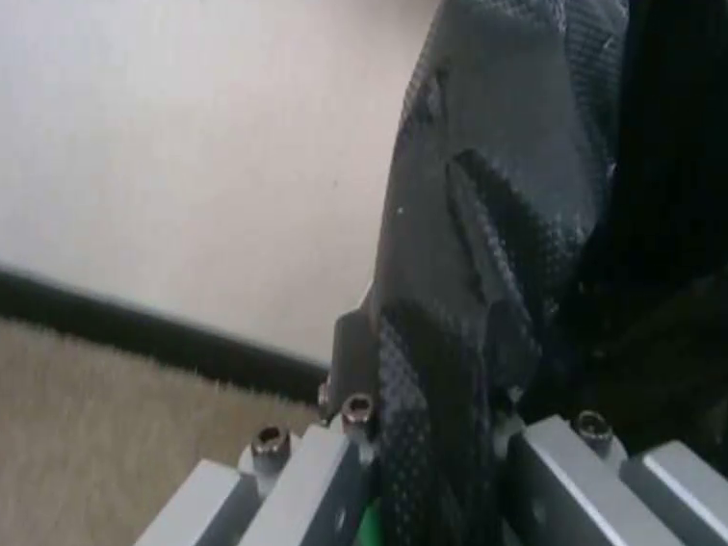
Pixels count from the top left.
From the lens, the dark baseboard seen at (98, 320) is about 52.5cm away.
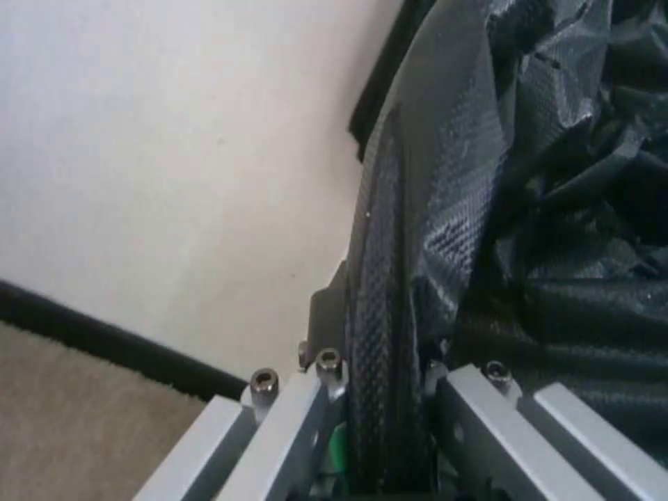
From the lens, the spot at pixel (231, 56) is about 32.4cm away.
